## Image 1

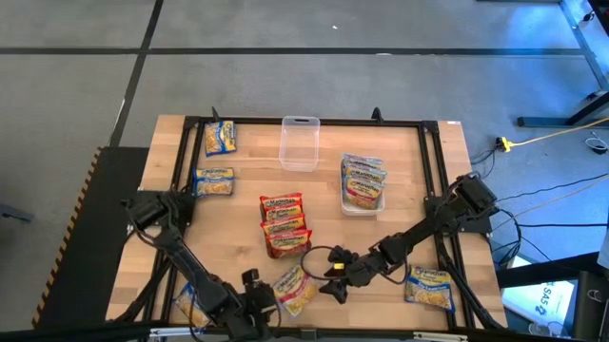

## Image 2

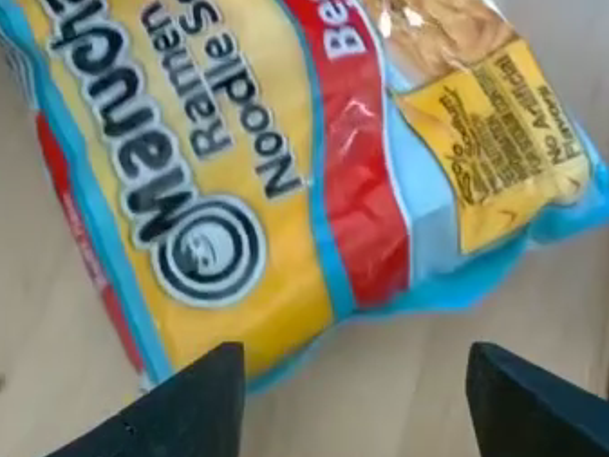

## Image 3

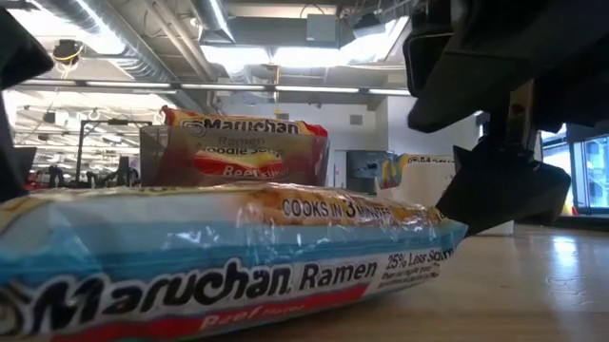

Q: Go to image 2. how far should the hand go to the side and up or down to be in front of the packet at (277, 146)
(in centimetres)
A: 2 cm left; 4 cm up
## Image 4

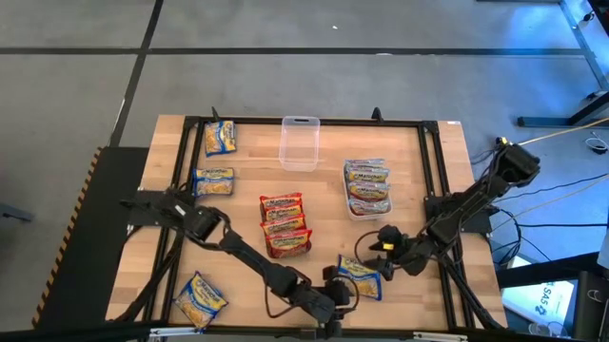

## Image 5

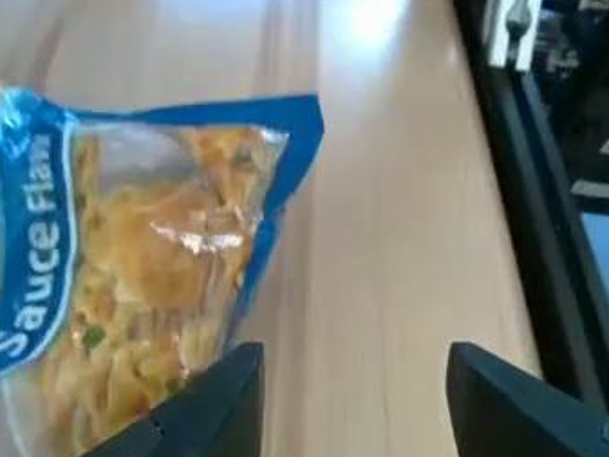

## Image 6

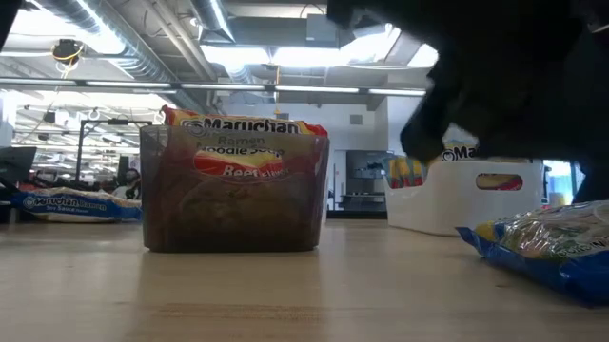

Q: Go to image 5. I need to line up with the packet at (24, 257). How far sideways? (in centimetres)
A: 7 cm left
